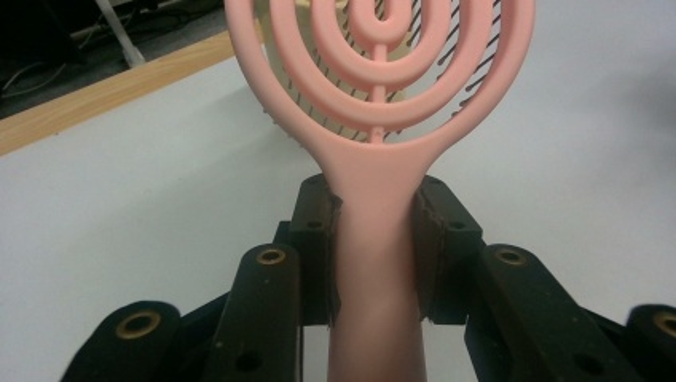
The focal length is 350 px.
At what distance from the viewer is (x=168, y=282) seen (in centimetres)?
20.9

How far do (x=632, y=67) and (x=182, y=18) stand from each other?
1963 millimetres

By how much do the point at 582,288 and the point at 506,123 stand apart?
0.456 ft

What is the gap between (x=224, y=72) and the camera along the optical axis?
0.346m

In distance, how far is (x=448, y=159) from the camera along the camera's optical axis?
258 mm

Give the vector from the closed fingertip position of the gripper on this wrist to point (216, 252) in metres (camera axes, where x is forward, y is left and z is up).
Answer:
(0.107, 0.087, -0.031)

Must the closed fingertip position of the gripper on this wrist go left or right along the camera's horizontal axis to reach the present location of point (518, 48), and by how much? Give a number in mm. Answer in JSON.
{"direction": "right", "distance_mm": 38}

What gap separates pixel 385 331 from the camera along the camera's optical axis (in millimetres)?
80

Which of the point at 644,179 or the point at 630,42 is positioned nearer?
the point at 644,179

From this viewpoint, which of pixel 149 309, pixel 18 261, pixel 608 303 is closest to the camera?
pixel 149 309

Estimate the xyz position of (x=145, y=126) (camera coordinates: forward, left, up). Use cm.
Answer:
(30.0, 16.8, 5.7)

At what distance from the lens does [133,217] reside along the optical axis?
0.790ft

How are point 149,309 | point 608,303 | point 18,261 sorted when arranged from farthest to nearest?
point 18,261, point 608,303, point 149,309

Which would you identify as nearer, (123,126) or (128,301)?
(128,301)

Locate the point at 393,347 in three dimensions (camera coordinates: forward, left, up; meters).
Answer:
(0.079, -0.013, -0.036)

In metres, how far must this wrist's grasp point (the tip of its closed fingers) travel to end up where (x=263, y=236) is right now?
0.128

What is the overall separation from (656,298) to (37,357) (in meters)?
0.339

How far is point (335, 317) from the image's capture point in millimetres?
82

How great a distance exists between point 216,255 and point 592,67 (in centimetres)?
36.3

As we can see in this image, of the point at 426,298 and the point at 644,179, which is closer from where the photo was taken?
the point at 426,298

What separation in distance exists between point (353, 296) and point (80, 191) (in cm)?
26.5

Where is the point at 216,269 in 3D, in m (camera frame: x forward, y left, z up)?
(0.213, 0.075, -0.048)

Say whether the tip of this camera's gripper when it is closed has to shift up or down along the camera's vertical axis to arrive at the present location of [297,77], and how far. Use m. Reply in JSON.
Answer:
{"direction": "up", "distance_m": 0.032}

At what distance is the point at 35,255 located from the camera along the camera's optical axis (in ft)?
0.741

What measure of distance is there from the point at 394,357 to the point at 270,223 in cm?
16.4

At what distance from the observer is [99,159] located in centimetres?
27.8

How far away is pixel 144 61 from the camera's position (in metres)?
1.445
